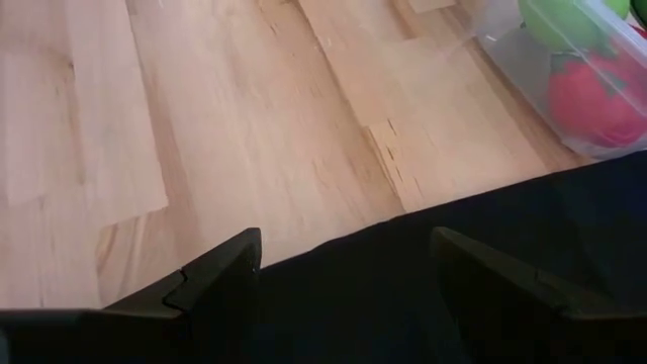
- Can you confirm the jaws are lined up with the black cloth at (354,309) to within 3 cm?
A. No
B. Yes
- A
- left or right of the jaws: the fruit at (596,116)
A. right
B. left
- A
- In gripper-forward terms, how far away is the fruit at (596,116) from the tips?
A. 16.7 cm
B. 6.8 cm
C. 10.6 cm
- C
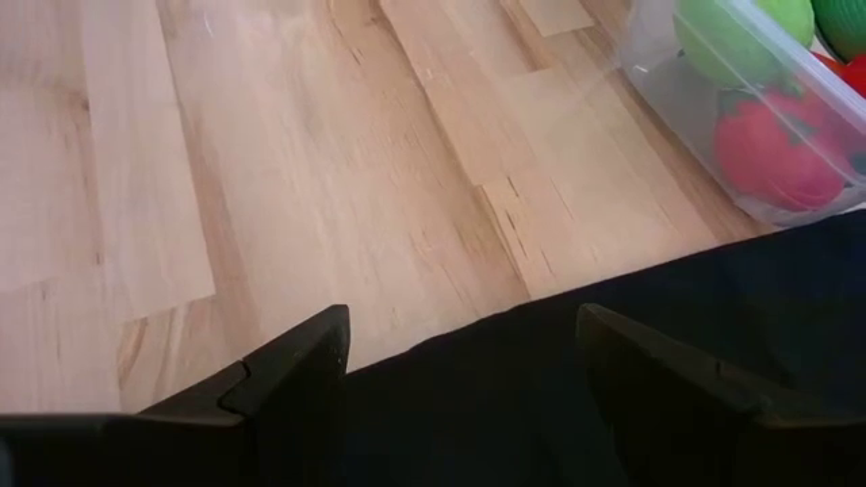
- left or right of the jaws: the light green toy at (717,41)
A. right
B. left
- A
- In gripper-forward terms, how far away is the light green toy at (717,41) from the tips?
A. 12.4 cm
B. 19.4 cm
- A
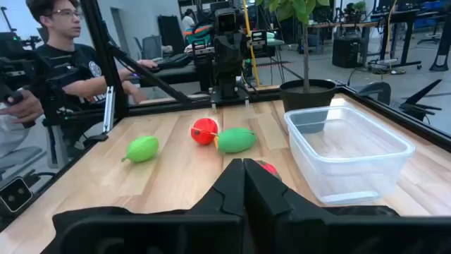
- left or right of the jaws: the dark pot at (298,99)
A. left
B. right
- B
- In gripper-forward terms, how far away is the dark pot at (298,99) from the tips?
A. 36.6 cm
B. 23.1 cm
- A
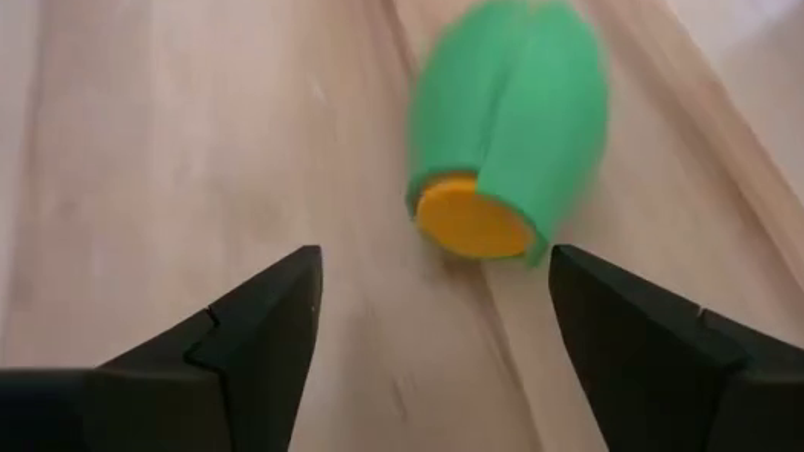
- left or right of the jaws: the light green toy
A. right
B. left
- A
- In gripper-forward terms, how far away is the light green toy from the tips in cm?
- 2.0 cm
